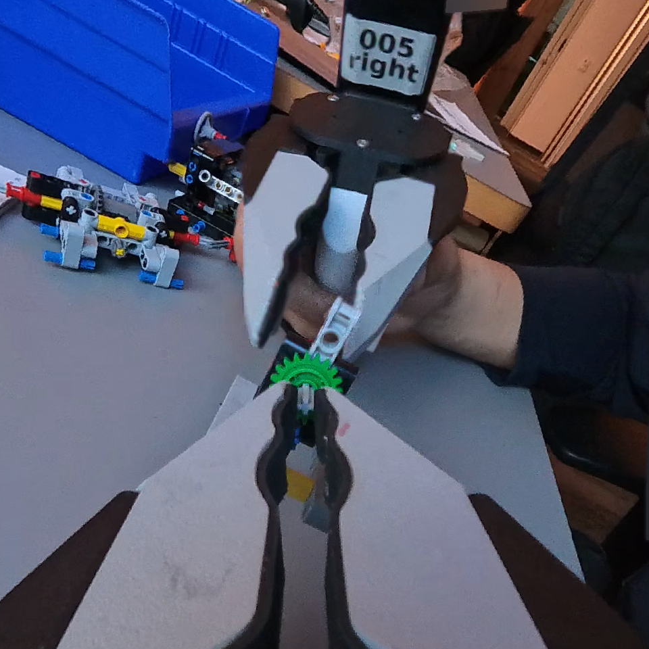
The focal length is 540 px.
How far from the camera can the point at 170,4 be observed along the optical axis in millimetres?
538

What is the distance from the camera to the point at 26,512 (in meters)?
0.168

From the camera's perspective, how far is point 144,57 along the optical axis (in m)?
0.361

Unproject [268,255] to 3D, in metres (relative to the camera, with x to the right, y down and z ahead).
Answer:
(-0.020, -0.020, 0.199)

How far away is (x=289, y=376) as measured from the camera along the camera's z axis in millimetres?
151

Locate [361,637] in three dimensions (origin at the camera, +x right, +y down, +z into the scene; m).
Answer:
(0.005, 0.041, 0.063)

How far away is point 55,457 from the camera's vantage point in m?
0.190

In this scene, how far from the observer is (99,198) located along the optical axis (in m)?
0.311

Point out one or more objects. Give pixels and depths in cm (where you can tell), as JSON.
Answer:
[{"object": "green gear", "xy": [306, 373]}, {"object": "light grey beam", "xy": [337, 331], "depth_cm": 17.2}, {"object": "partly built model", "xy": [108, 229], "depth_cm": 29.9}]

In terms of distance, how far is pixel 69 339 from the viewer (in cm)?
24.6

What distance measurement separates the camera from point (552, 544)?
276 millimetres
